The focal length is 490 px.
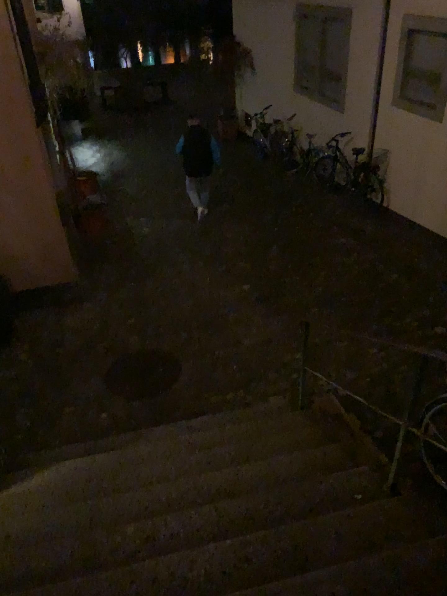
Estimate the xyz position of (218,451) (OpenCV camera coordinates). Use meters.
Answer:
(-0.02, 1.05, 3.22)

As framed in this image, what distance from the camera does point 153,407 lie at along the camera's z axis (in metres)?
4.18

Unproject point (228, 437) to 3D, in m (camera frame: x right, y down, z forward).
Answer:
(0.04, 1.03, 3.46)

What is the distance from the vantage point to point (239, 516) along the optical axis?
241 centimetres

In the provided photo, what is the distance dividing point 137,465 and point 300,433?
1.11 metres

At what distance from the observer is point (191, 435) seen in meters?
3.59

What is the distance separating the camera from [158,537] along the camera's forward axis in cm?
231

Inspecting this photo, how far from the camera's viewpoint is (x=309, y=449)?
3059 millimetres

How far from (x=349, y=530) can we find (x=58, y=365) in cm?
335

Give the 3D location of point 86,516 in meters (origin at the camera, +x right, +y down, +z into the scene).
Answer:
(-0.73, 1.20, 2.63)

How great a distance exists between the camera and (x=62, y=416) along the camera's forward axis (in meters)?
4.13

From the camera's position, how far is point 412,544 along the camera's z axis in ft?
6.57

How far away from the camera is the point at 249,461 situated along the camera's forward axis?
3.02 metres

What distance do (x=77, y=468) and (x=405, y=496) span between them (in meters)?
2.09

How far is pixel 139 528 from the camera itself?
2424mm
